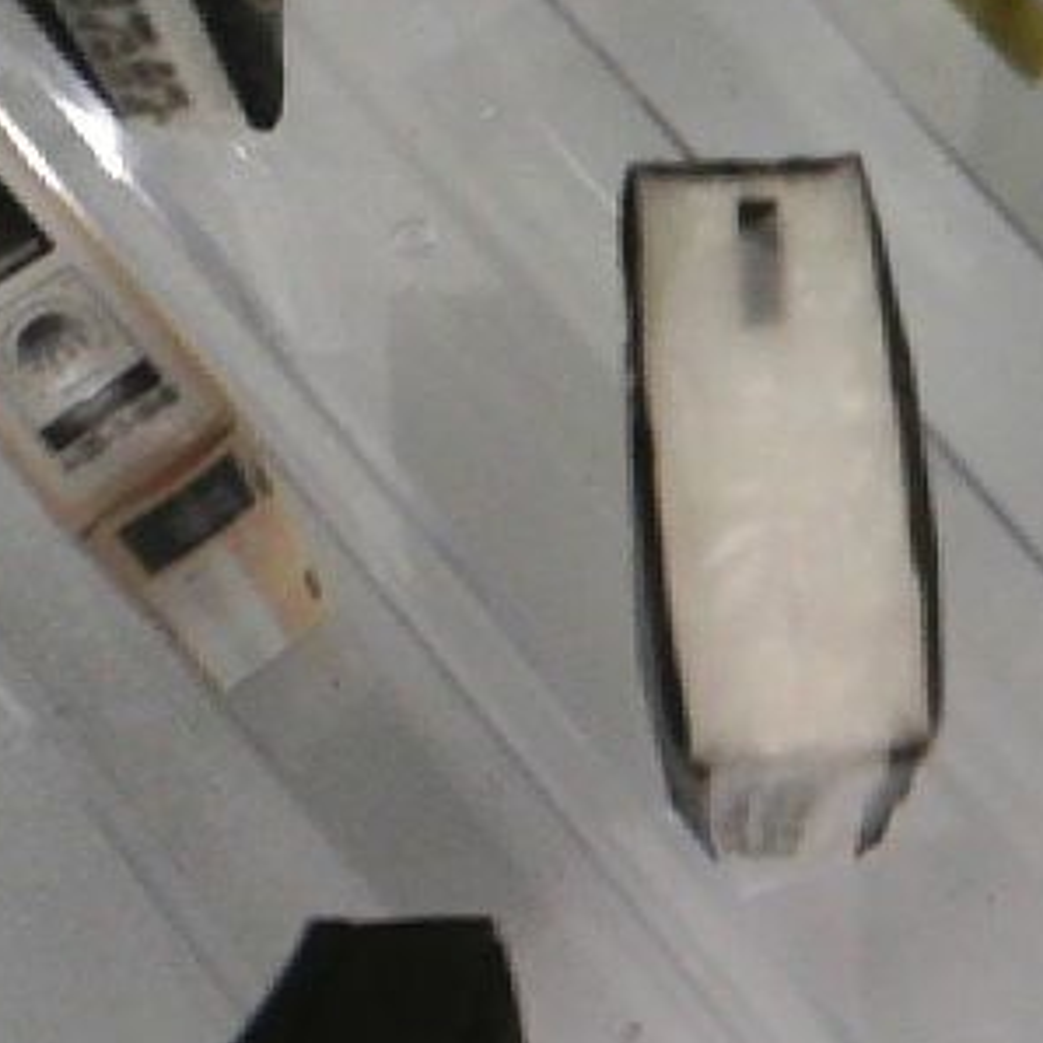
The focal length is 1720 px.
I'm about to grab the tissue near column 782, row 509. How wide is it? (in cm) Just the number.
2.6

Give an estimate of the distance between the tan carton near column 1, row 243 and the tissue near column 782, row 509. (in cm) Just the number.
11.9

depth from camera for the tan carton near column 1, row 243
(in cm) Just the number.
21.3

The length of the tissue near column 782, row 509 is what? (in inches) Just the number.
2.6

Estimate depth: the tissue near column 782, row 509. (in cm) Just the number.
15.1

